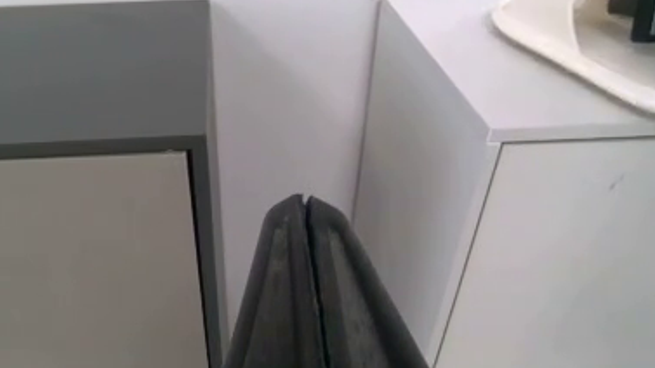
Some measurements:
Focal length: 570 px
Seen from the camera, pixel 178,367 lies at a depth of 0.42 meters.
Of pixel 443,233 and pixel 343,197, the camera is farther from pixel 343,197.
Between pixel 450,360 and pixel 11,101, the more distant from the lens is pixel 450,360.
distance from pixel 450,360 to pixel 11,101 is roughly 0.37 meters
